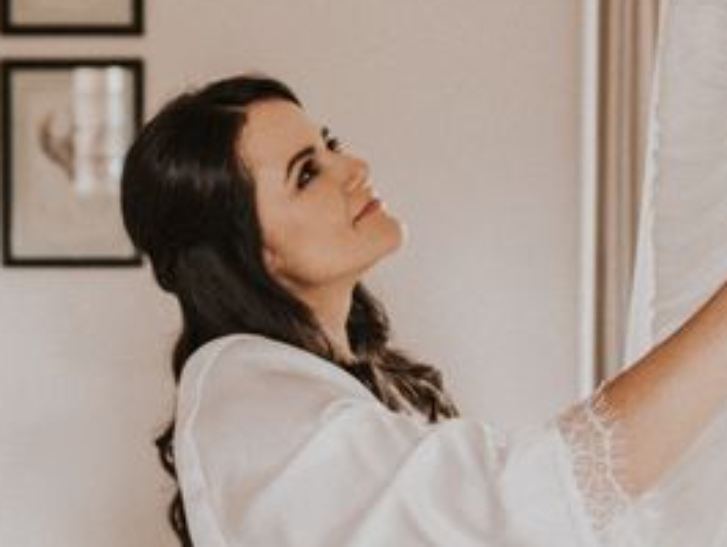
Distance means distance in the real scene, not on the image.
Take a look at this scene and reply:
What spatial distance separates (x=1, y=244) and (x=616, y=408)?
279 cm

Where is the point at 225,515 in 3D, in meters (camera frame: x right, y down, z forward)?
(-0.12, 0.20, 1.16)

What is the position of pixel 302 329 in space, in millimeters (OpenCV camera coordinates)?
(-63, 57, 1406)

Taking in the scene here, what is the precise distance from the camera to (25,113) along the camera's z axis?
3535 mm

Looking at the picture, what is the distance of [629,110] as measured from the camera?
338cm

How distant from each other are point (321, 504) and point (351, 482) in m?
0.03

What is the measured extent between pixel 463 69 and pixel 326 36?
0.36 m

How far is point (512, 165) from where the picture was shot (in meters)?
3.51

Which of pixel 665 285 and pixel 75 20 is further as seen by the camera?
pixel 75 20

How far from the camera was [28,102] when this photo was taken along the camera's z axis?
11.6 feet

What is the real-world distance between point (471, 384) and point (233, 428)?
2.45 metres

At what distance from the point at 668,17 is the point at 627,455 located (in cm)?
53

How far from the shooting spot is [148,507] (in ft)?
11.9

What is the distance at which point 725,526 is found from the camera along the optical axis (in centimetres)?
114

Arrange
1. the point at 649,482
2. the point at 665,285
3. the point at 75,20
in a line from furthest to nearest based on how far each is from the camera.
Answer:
1. the point at 75,20
2. the point at 665,285
3. the point at 649,482

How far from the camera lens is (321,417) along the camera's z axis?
111 centimetres

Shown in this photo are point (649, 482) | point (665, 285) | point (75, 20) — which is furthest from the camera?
point (75, 20)

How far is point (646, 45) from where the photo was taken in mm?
3353

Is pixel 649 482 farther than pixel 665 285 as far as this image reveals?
No

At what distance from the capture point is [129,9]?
3506 millimetres

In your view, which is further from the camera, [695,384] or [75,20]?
[75,20]

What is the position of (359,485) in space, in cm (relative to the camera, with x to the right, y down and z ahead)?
(0, 16, 107)

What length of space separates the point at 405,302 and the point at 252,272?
216cm
